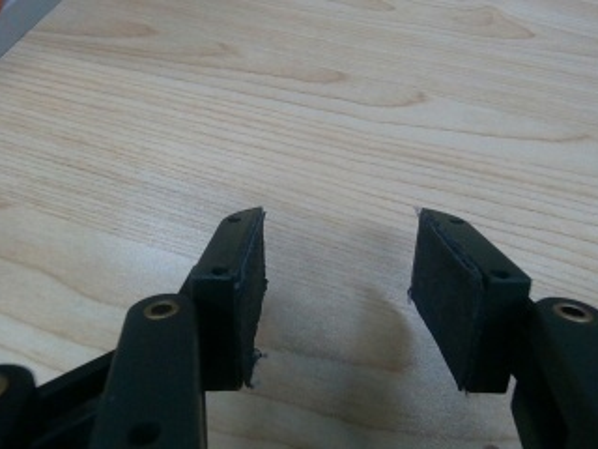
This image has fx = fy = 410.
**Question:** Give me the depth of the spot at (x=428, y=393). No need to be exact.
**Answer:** 4 inches

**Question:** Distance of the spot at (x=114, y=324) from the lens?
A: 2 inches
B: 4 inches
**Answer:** B: 4 inches

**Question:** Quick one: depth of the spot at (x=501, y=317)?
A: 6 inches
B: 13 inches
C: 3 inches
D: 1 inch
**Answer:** C: 3 inches

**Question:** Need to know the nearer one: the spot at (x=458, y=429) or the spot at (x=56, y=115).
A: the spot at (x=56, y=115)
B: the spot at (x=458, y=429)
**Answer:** B: the spot at (x=458, y=429)

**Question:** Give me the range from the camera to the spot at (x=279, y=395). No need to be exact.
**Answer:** 4 inches

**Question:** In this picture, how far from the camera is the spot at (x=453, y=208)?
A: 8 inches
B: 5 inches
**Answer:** B: 5 inches

